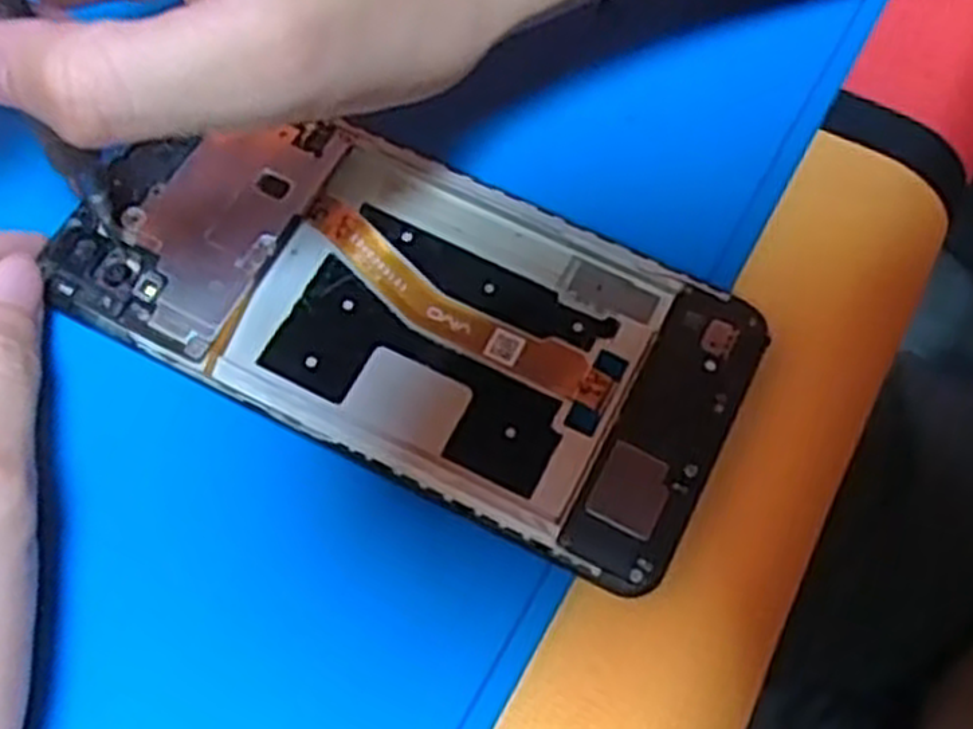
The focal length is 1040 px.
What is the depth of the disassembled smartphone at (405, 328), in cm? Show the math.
Edge pixels: (108, 164), (715, 465)
Actual span across the view ≈ 15.0 cm
Span in pixels = √((715 - 108)² + (465 - 164)²) = 678 px
Distance = focal length · actual span / span in pixels = 1040 · 15.0 / 678 = 23.0 cm
